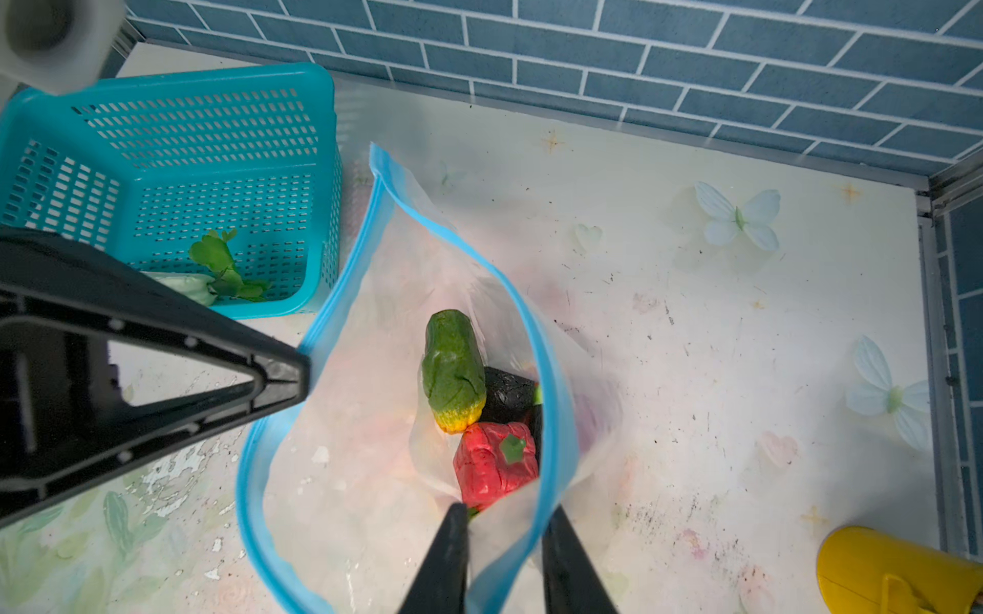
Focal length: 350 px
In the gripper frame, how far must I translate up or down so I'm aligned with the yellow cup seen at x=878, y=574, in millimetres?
Around 212 millimeters down, I think.
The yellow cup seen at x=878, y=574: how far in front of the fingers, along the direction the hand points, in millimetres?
100 millimeters ahead.
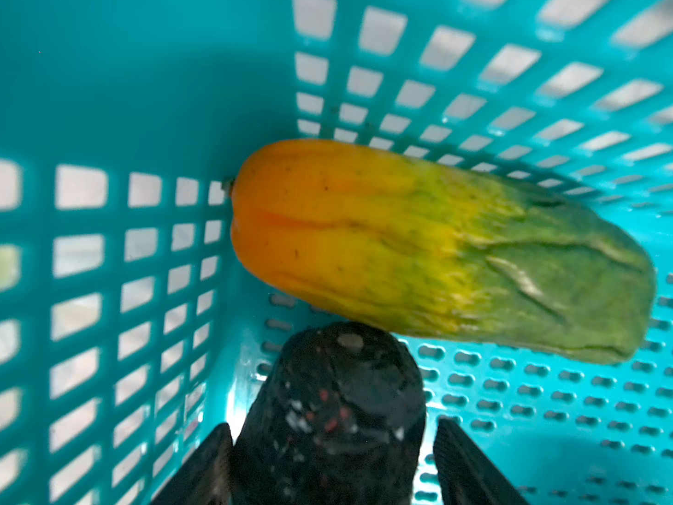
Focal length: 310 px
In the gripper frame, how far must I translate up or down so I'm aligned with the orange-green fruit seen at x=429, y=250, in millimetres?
Around 59 millimeters up, I think.
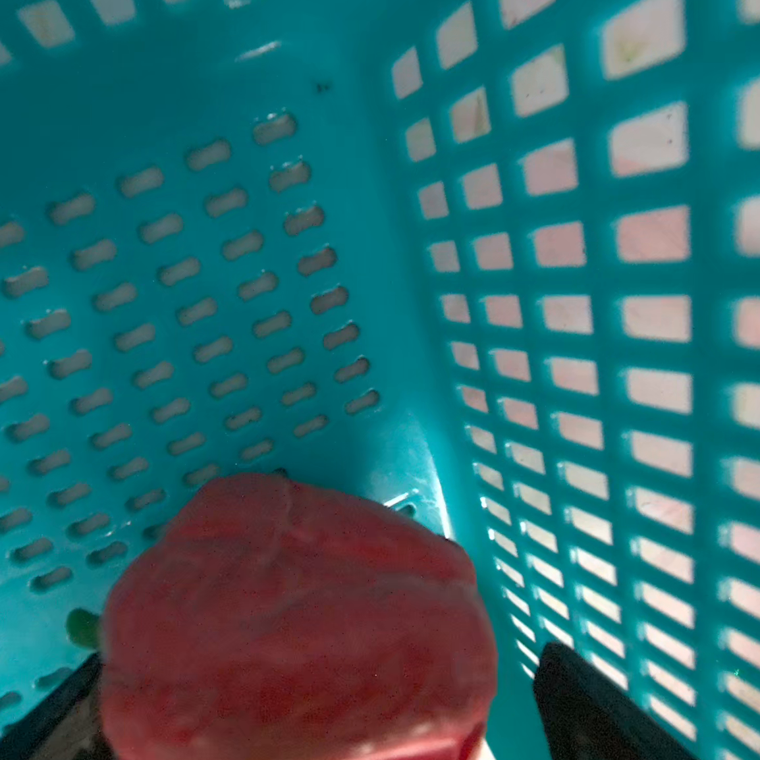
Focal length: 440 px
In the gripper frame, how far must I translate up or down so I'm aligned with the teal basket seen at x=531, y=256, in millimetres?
Around 76 millimeters up, I think.
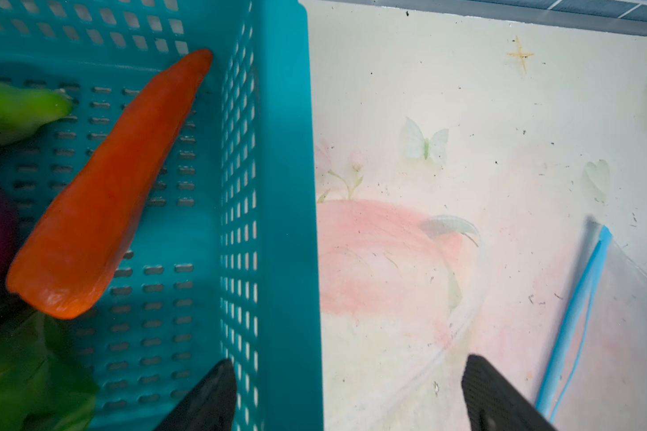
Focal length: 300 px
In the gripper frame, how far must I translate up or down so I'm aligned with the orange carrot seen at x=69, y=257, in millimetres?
Around 19 millimeters up, I think.
